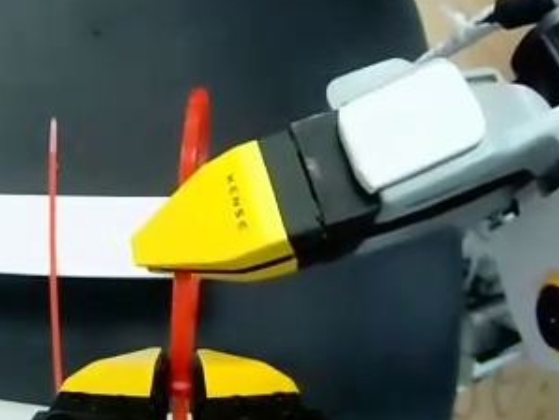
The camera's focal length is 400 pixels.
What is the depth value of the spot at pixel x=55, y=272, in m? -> about 0.257 meters
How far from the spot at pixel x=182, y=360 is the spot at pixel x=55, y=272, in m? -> about 0.202 meters
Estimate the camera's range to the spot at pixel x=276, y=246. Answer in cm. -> about 9.3 centimeters
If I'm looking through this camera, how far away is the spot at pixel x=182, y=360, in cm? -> about 10.7 centimeters
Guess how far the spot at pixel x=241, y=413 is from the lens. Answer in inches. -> about 2.8 inches
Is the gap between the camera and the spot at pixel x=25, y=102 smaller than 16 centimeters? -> no
